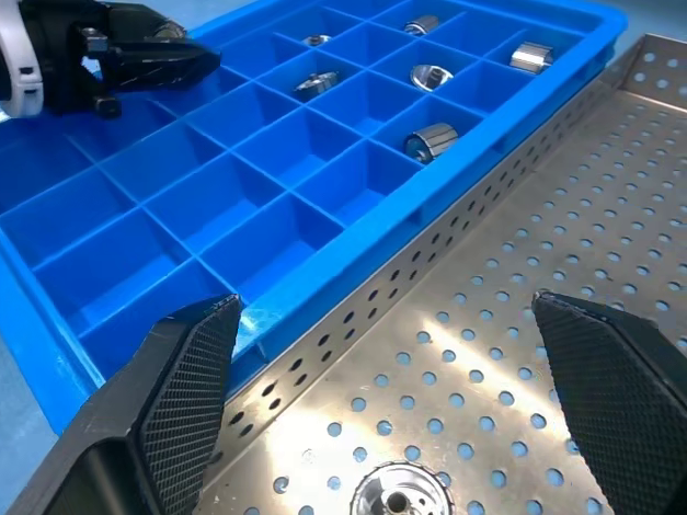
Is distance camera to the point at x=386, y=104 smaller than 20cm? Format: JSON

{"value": false}

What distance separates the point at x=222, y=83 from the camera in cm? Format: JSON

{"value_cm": 31.9}

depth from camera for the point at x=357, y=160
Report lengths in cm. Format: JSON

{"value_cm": 25.7}

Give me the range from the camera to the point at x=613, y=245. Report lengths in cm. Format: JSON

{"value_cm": 24.4}

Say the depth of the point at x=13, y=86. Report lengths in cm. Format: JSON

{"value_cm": 20.6}

